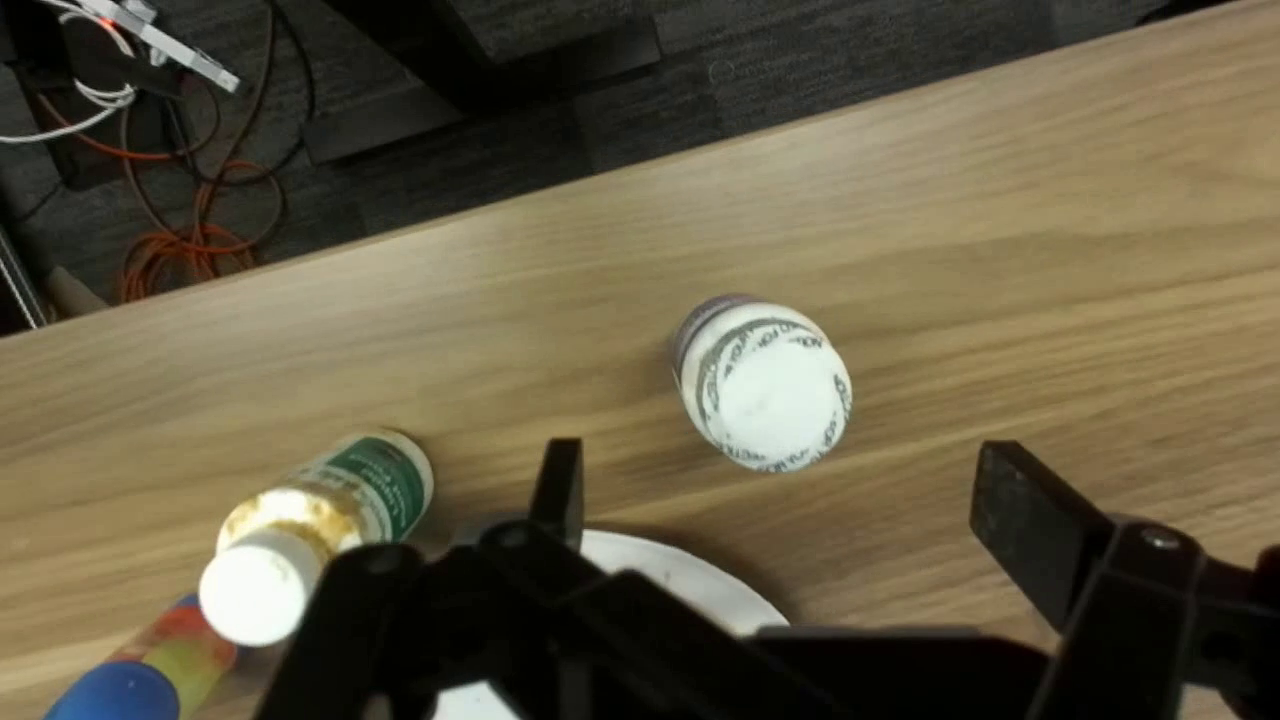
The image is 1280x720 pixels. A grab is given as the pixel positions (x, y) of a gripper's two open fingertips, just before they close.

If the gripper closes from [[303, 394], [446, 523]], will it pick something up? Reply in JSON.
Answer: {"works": false, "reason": "misses"}

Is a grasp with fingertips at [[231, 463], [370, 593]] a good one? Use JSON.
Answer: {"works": true}

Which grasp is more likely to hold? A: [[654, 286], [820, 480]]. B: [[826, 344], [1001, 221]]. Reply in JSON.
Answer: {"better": "A", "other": "finger_hits_object"}

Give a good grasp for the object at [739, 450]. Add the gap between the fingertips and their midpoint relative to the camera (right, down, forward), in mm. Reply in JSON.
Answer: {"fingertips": [[677, 441], [831, 304]], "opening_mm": 62, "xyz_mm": [33, 3, 220]}

